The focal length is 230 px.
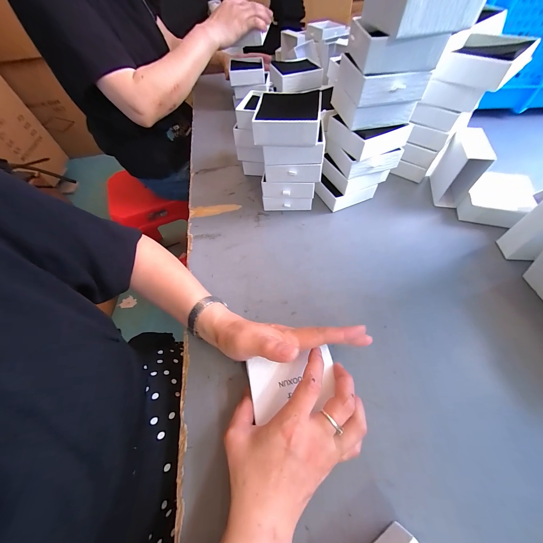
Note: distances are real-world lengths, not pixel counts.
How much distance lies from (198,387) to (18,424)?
6.33 inches

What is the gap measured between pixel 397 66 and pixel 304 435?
1.306 ft

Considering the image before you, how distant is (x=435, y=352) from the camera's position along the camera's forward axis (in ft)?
0.940

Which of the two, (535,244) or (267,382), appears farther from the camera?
(535,244)

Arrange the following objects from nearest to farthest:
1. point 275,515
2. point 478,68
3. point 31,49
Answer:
point 275,515
point 478,68
point 31,49

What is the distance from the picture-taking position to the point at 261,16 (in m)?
0.502

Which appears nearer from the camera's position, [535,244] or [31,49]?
[535,244]

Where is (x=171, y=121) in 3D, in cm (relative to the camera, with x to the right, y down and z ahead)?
(-30.2, -45.3, 69.3)

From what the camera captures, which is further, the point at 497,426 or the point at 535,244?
the point at 535,244

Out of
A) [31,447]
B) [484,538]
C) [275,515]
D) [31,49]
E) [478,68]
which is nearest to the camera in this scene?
[31,447]

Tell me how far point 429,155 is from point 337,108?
0.632 feet

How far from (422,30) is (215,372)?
44.2 cm

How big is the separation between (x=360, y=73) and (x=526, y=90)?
0.547m

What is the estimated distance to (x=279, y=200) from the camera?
41.0cm

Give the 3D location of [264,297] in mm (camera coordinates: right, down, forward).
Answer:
(-10, 38, 337)

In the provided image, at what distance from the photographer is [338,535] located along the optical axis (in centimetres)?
20.5

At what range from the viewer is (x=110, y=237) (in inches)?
10.28

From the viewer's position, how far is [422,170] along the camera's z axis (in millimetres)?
439

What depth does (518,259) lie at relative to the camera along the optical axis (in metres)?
0.345

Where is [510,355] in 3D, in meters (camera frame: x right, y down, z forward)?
(0.293, 0.103, 0.280)

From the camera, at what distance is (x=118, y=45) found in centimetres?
45.2

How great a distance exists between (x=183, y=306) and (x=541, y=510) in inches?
15.89

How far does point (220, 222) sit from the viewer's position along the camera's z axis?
42.7cm
